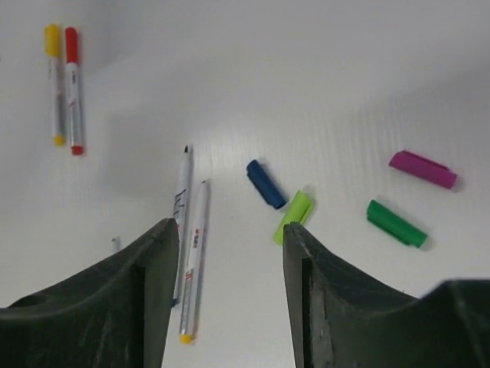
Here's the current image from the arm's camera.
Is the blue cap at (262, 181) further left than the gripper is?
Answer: No.
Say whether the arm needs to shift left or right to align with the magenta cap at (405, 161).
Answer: right
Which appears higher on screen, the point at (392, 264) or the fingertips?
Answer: The fingertips.
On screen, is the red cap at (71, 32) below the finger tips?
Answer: No.
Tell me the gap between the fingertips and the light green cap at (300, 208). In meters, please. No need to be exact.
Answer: 0.15
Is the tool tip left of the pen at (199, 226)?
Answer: No.
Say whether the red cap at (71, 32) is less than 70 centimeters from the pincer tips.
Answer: Yes.
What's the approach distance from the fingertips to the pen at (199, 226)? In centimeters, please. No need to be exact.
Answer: 9
